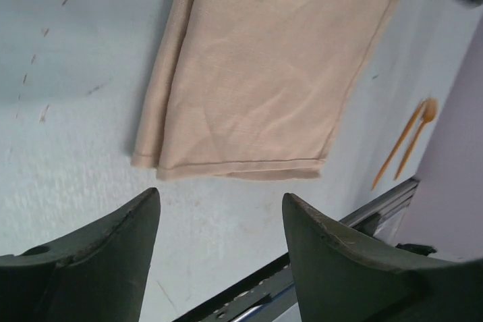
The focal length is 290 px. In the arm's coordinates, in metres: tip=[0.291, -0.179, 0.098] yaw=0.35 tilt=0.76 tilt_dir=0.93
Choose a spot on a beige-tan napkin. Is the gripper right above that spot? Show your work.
Beige-tan napkin: pixel (260, 62)
Going straight down, the gripper lands at: (148, 145)
Gap right in the image ~ 0.110 m
Gap up in the image ~ 0.045 m
Image right, in the arm's axes = (cos(yaw), sin(yaw)) = (cos(0.35), sin(0.35)) = (0.939, 0.343)
Image up, in the arm's axes = (-sin(yaw), cos(yaw)) = (-0.343, 0.939)
Move = gap right * image right + gap up * image up = 0.110 * (0.939, 0.343) + 0.045 * (-0.343, 0.939) = (0.088, 0.080) m
Target = tip + move = (0.291, -0.179) + (0.088, 0.080) = (0.379, -0.099) m
Distance to move = sqrt(0.088**2 + 0.080**2) = 0.119 m
Lined up (within 0.02 m)? 0.119 >= 0.02, so no
